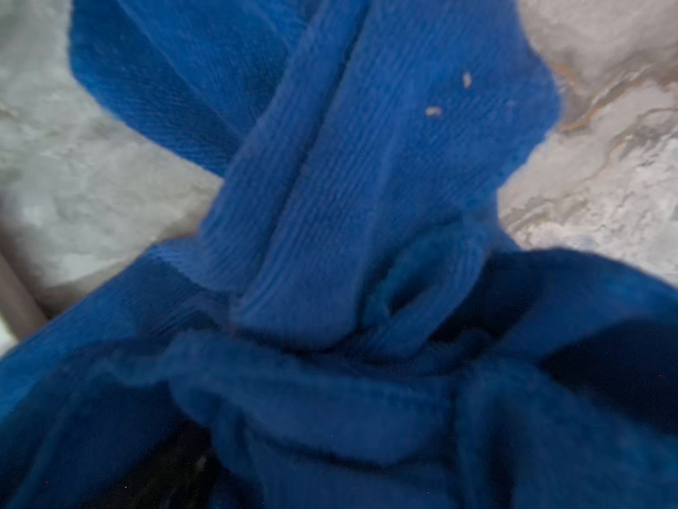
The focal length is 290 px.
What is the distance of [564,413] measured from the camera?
5.7 centimetres

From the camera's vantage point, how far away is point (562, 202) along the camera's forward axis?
0.10m

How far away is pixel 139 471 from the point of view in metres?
0.07

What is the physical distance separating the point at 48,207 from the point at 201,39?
0.07m

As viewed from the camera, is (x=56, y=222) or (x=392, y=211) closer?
(x=392, y=211)

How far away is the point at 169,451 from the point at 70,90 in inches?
3.81

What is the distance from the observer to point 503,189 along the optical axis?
0.10 m

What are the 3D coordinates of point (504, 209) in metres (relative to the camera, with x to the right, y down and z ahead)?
(0.060, -0.015, 0.097)

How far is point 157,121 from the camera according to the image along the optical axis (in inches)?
3.11

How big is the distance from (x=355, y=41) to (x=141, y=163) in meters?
0.07

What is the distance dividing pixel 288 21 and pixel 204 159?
39 millimetres

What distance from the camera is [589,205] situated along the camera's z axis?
0.10 m

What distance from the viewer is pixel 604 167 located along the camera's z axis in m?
0.09

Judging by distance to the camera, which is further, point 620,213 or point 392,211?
point 620,213

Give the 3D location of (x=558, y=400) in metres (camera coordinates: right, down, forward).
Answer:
(0.048, 0.029, 0.058)

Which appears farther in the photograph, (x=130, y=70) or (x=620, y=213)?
(x=620, y=213)

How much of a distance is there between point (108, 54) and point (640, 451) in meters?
0.14

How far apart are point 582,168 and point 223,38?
0.12 m

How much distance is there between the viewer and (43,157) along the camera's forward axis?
0.09 metres

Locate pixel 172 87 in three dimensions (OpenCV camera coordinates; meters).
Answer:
(-0.043, -0.041, 0.078)

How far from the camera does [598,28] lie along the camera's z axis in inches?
3.26
